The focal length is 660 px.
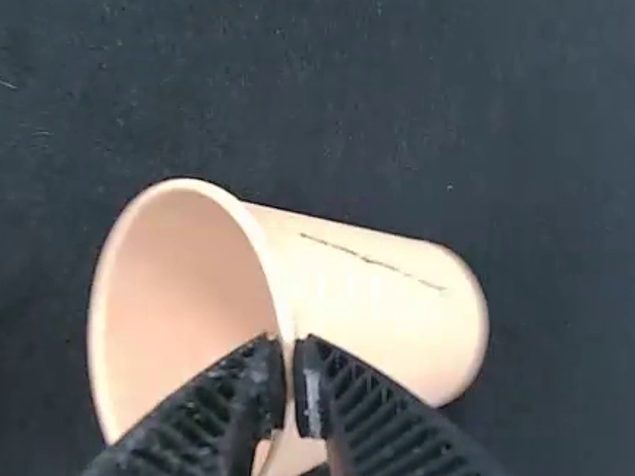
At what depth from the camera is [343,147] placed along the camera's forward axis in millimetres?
236

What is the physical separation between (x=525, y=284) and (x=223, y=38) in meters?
0.141

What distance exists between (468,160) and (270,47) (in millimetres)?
83

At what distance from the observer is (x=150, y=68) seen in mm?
220

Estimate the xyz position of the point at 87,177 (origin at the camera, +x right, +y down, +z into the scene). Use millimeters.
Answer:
(-70, -18, 208)

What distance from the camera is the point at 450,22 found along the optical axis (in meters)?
0.258

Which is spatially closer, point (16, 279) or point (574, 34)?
point (16, 279)

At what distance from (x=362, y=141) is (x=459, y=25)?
6.5cm

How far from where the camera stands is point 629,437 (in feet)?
0.818

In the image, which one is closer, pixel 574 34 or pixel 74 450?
pixel 74 450

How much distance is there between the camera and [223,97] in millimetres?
226

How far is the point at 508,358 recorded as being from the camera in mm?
240

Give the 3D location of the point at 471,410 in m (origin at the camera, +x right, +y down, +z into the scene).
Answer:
(0.055, 0.062, 0.232)

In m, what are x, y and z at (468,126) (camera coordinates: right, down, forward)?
(0.058, -0.043, 0.252)

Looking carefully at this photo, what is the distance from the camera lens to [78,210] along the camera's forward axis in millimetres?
206

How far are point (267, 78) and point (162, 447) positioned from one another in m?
0.157

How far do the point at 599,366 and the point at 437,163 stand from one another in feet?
0.336

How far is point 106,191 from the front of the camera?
8.23 inches

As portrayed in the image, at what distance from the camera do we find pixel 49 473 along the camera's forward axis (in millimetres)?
190

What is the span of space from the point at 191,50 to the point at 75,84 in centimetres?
3.8
